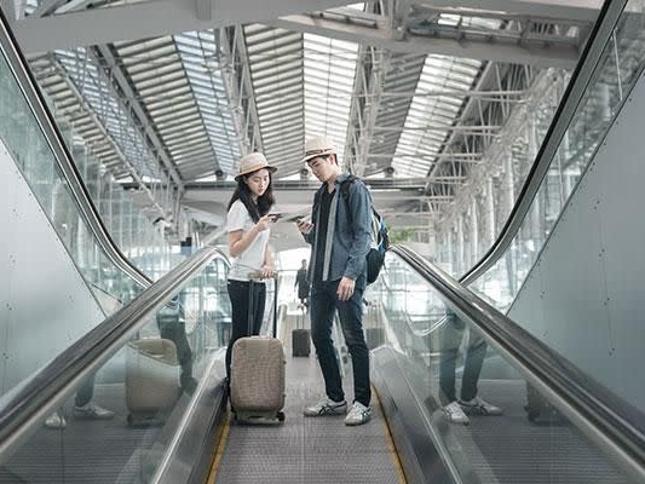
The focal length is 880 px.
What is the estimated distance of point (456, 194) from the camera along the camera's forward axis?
1142 inches

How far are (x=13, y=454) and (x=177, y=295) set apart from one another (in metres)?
2.84

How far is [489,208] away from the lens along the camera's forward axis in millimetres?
23623

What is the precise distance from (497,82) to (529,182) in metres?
13.7

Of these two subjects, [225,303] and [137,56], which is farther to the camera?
[137,56]

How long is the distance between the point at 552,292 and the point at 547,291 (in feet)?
0.40

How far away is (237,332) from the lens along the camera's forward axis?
5.55 m

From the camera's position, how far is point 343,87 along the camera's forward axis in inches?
886

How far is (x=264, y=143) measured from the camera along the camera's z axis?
28384mm

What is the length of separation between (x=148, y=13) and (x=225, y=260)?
4358 millimetres

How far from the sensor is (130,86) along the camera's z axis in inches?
796

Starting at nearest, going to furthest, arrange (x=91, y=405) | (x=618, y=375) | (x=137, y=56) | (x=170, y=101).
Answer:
(x=91, y=405) < (x=618, y=375) < (x=137, y=56) < (x=170, y=101)

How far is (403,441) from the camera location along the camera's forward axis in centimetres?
447

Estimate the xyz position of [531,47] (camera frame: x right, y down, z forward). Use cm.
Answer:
(335, -311, 1412)

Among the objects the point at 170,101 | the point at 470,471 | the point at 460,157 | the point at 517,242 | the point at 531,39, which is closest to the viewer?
the point at 470,471

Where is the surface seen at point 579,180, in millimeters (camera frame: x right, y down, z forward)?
(1542, -367, 5306)

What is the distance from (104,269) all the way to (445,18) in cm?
999

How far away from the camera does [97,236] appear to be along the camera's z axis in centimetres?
735

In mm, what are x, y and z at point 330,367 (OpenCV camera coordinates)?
(51, 749, 5255)

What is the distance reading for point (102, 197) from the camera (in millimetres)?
9384

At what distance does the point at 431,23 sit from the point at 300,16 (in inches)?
81.6

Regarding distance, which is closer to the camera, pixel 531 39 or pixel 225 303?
pixel 225 303

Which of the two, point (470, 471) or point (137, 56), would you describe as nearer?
point (470, 471)
